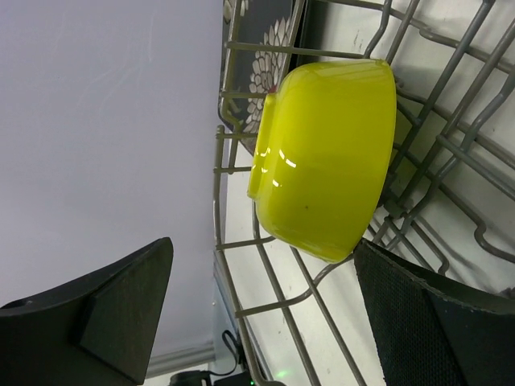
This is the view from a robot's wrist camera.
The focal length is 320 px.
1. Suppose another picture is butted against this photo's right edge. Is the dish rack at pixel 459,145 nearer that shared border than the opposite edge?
Yes.
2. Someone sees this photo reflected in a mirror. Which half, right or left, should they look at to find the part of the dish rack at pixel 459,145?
Left.
